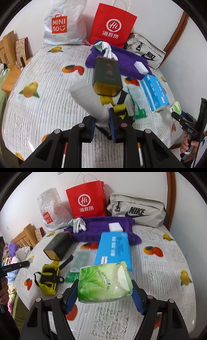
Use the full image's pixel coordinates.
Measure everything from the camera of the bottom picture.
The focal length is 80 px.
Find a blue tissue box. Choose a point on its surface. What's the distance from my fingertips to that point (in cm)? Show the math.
Where the fingertips would meet: pixel (105, 281), depth ~ 12.9 cm
Blue tissue box: pixel (113, 249), depth ~ 19.8 cm
Ahead = object depth - fingertip depth = 19.8 - 12.9 = 6.9 cm
Right of the fingertips ~ 2.0 cm
Down from the fingertips ~ -6.3 cm
Straight-line distance = sqrt(ahead**2 + right**2 + down**2) = sqrt(6.9**2 + 2.0**2 + (-6.3)**2) = 9.6 cm
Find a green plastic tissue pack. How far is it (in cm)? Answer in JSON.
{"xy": [104, 281], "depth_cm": 9.6}
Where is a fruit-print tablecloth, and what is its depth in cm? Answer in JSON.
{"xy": [168, 270], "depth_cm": 19.7}
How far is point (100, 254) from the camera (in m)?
0.196
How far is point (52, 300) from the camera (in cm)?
6.2
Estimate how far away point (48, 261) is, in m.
0.290
